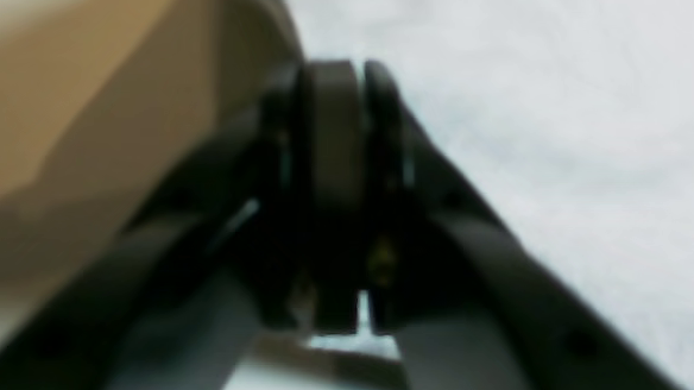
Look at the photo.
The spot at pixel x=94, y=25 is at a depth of 16 cm.
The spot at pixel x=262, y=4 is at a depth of 18 cm.
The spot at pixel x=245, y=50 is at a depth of 18 cm.
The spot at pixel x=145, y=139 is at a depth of 16 cm.
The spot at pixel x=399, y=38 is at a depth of 21 cm.
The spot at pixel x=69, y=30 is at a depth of 15 cm.
